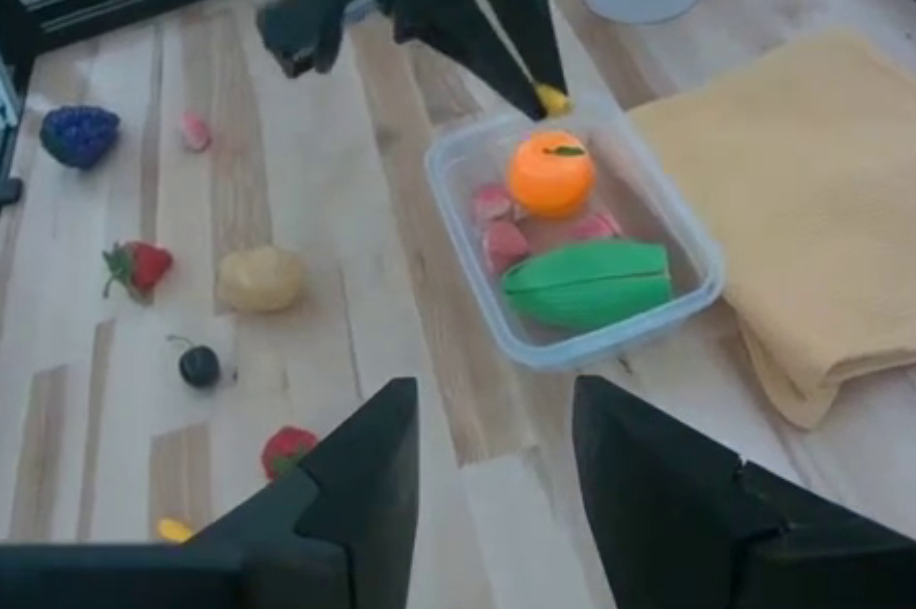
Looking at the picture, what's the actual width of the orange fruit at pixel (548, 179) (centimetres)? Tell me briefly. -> The width across the orange fruit at pixel (548, 179) works out to 5.1 cm.
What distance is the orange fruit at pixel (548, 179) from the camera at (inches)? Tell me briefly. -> The camera sees the orange fruit at pixel (548, 179) at a depth of 15.7 in.
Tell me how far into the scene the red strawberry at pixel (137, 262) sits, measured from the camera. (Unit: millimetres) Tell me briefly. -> From the lens, the red strawberry at pixel (137, 262) is about 458 mm away.
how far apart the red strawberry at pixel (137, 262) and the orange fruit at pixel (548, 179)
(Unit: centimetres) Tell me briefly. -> The red strawberry at pixel (137, 262) and the orange fruit at pixel (548, 179) are 28.0 cm apart.
